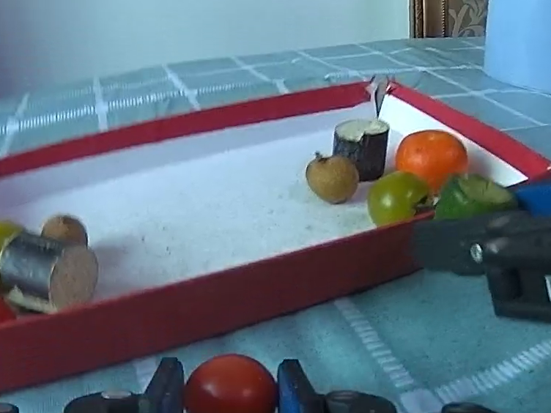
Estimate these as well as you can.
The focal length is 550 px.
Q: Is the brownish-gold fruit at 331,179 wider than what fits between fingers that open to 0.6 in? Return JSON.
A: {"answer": true}
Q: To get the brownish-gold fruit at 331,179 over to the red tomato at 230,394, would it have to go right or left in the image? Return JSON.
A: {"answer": "left"}
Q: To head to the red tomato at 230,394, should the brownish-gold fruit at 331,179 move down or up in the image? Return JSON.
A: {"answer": "down"}
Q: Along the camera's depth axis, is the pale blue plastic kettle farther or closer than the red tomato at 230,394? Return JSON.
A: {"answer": "farther"}
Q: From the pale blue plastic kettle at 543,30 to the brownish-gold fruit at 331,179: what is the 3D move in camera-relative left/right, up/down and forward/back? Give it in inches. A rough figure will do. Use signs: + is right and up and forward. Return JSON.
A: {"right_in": -11, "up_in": -7, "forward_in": -7}
